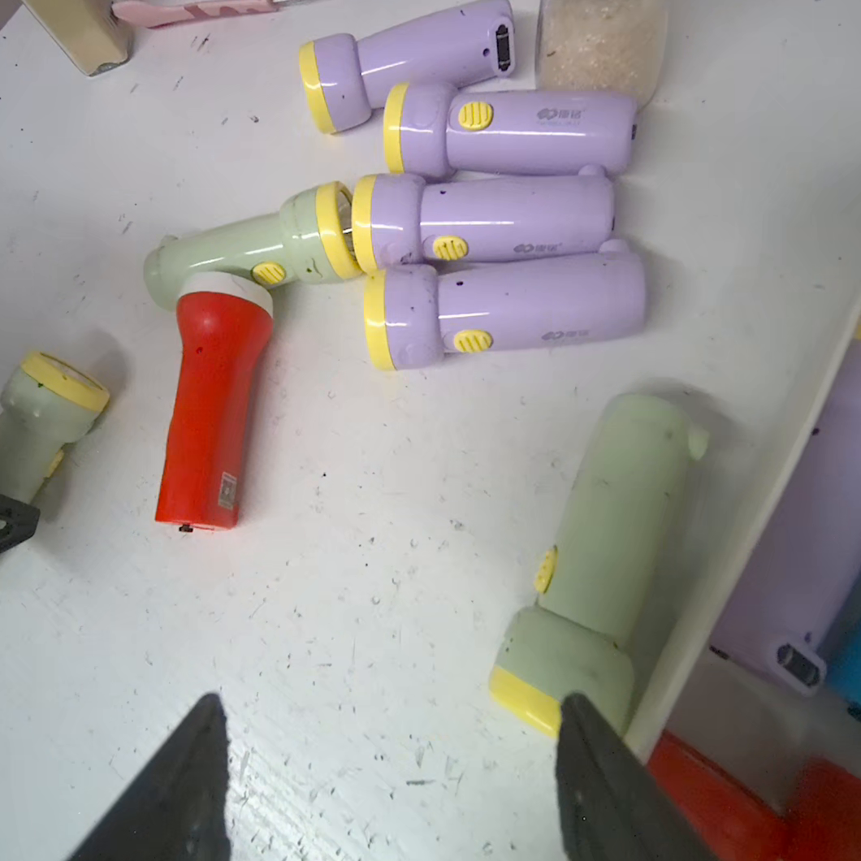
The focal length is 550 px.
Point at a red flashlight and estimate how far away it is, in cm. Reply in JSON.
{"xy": [226, 305], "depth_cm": 26.7}
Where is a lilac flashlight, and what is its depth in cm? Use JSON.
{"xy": [551, 302], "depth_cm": 23.3}
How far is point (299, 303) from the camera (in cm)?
30.9
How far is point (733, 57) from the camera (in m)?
0.287
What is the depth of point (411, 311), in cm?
23.9
